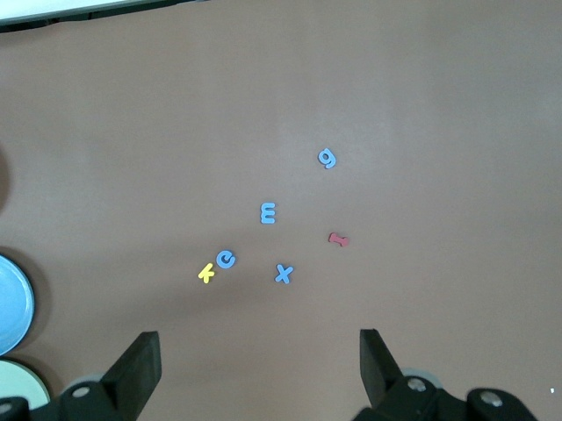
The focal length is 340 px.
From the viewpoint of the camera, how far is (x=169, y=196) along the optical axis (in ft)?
1.991

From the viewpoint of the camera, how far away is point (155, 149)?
1.971ft

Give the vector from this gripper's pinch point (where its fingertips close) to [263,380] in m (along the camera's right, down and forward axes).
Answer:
(-0.025, 0.255, 0.468)

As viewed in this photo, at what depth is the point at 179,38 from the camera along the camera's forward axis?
58.8cm

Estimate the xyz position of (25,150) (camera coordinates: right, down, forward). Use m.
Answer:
(-0.458, -0.110, 0.598)

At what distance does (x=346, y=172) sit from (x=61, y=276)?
55.2cm

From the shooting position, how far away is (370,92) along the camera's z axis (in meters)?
0.598

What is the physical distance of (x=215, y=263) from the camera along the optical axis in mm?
616

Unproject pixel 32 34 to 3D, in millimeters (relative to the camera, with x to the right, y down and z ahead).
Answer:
(-433, -308, 584)

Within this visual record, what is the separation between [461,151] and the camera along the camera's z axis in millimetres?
607

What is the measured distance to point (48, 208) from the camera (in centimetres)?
60.6

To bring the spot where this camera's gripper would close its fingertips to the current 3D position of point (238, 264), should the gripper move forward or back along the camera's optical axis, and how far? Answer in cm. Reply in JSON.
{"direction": "forward", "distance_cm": 45.3}

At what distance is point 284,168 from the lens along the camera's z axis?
606 mm

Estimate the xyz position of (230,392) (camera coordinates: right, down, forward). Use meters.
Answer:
(-0.098, 0.339, 0.632)

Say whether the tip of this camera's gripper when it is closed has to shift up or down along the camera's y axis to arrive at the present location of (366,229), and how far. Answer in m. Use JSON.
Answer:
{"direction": "up", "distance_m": 0.028}

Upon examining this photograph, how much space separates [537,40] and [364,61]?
1.011ft

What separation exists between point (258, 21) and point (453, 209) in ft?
1.579

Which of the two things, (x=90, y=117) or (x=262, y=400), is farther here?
(x=262, y=400)

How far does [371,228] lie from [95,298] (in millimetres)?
521

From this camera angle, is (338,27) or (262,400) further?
(262,400)

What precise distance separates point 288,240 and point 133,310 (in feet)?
1.025

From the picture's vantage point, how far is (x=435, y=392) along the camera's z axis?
0.100 meters

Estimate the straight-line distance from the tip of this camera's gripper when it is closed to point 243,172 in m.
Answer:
0.464

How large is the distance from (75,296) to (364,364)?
25.16 inches
